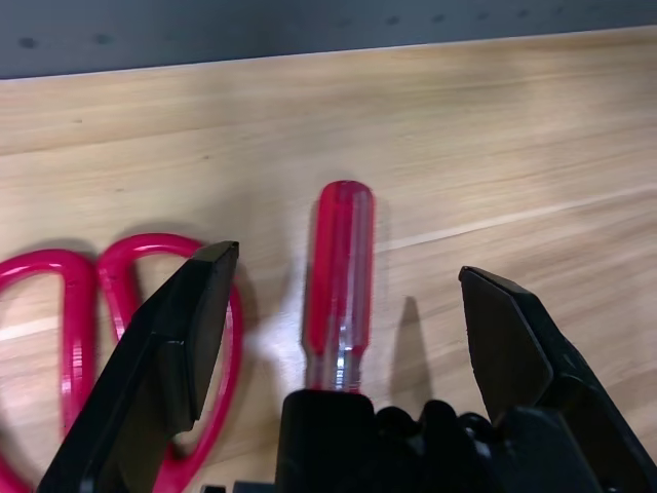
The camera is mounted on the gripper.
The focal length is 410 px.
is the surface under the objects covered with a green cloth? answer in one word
no
Distance of the spot at 593,417 from the lens? Round it.
approximately 0.07 m
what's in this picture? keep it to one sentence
a black two-fingered gripper is open above a light wooden surface with a clear red screwdriver-like handle in the middle and pinkish-red looped handles on the left.
Tell me how far into the scene the red-handled scissors at pixel 72,328 sits, measured from the camera. Round it.
approximately 0.13 m
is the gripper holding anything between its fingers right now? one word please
no
